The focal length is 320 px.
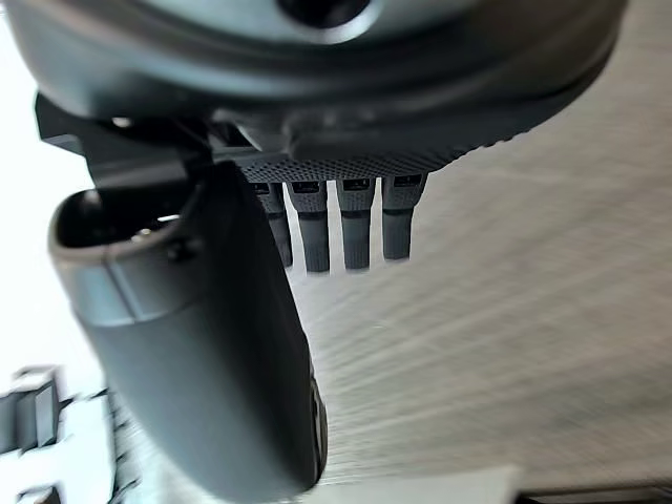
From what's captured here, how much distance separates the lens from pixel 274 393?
0.063 meters

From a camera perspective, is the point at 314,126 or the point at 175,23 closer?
the point at 175,23

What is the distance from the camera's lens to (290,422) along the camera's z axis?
0.068m

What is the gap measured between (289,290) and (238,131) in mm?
35

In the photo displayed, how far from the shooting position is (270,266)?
0.198 ft

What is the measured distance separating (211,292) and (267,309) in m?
0.014

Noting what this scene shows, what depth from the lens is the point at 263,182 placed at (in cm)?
9.4

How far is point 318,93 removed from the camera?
0.052 meters

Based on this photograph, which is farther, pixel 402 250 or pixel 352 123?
pixel 402 250

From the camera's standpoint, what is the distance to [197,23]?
42 mm

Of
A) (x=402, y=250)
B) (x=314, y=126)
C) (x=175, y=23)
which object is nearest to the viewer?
(x=175, y=23)

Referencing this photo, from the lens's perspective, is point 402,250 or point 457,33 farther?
point 402,250

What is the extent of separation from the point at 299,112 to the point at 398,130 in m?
0.021

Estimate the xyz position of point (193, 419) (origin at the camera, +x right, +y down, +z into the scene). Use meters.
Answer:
(-0.026, 0.028, 0.055)

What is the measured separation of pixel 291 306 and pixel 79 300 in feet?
0.124

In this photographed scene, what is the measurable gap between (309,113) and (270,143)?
18 mm

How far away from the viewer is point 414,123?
0.062 meters

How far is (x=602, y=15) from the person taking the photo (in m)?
0.039

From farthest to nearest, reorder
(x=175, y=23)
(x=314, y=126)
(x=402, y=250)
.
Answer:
1. (x=402, y=250)
2. (x=314, y=126)
3. (x=175, y=23)

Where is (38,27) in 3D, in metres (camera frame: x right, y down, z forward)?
(-0.037, -0.028, 0.036)

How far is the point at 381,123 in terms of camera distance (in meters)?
0.062

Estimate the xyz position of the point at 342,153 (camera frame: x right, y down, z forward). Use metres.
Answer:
(0.000, -0.026, 0.078)
